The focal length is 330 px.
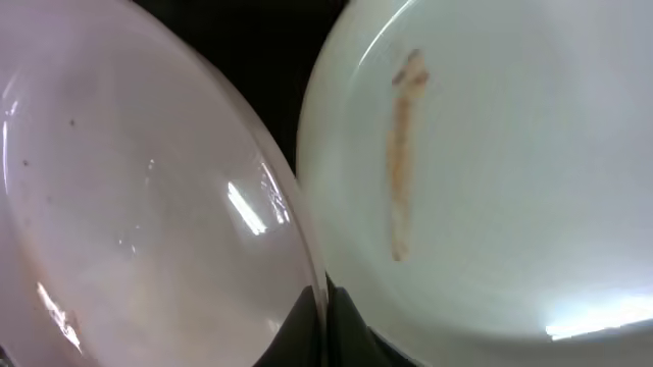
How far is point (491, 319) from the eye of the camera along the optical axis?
14.4cm

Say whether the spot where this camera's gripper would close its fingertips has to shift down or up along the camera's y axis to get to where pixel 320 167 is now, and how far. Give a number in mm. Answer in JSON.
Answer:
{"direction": "up", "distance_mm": 41}

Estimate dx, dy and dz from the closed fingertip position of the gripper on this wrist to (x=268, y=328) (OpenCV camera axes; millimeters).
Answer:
(-20, 21, 30)

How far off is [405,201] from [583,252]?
74mm

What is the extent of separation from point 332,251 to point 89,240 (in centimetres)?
10.3

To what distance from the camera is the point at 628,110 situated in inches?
5.04

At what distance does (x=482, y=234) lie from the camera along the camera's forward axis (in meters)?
0.143

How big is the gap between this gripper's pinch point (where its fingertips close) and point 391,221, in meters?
0.067

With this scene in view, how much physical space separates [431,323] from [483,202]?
5.9cm

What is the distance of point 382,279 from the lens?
151 mm

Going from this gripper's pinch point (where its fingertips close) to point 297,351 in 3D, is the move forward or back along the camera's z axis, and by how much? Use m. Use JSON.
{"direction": "back", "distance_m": 0.035}

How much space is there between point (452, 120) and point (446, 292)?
76 mm

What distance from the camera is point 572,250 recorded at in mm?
135

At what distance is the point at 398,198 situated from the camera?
0.492ft

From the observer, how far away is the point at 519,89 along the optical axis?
135 millimetres

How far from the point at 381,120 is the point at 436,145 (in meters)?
0.026

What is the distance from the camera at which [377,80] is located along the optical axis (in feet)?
0.444

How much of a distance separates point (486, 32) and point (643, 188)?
87mm

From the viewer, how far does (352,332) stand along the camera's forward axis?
6.6 cm

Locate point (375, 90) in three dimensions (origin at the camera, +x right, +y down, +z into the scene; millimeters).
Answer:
(22, -38, 137)

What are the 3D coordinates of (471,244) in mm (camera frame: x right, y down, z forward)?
(65, 27, 145)

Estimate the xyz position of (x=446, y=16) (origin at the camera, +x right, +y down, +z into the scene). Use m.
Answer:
(0.048, -0.064, 0.128)

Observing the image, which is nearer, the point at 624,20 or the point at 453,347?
the point at 624,20
